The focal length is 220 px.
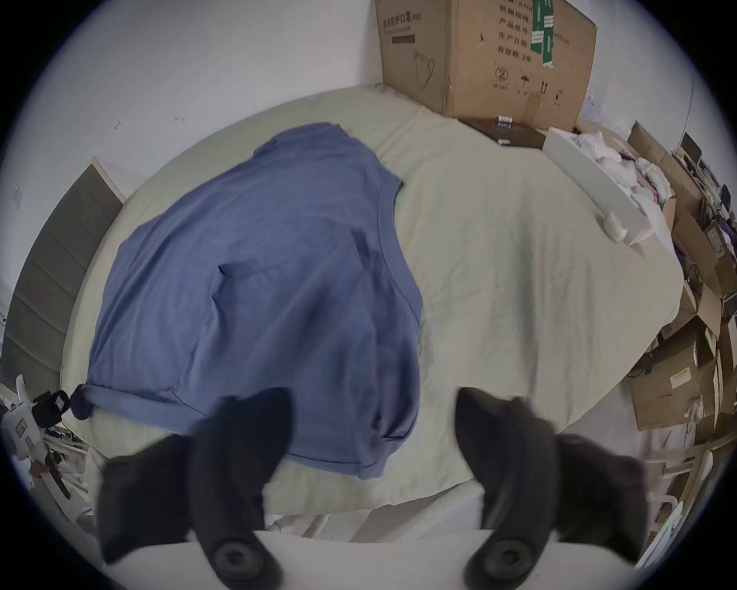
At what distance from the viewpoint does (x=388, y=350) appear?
0.552ft

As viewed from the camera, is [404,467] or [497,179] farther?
[497,179]

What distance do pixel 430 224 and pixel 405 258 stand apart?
5.6 centimetres

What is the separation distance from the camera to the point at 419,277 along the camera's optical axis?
205 millimetres

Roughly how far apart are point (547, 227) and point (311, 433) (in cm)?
34.8

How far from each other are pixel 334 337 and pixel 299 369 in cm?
4.9

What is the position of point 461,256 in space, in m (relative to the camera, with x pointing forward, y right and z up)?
(0.211, 0.094, 0.039)

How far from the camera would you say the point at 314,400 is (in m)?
0.16

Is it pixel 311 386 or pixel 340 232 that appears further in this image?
pixel 340 232

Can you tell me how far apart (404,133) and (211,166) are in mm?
490

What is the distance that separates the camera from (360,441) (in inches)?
5.43

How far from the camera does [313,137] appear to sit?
358 mm

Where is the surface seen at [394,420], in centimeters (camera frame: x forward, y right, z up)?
(14.5, 1.9, -9.1)

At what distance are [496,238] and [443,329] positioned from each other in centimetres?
12.9

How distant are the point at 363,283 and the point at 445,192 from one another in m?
0.17

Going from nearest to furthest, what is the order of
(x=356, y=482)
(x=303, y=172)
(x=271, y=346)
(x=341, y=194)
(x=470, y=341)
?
(x=356, y=482), (x=470, y=341), (x=271, y=346), (x=341, y=194), (x=303, y=172)

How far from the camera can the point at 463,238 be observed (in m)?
0.22

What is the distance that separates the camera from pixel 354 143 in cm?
32.9

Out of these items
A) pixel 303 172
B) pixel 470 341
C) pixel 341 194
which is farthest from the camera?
pixel 303 172

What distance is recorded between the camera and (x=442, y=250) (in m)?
0.22

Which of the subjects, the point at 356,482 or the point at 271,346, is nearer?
the point at 356,482

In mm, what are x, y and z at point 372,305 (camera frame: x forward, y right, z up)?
(189, 4, -9)

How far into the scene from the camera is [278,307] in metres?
0.22
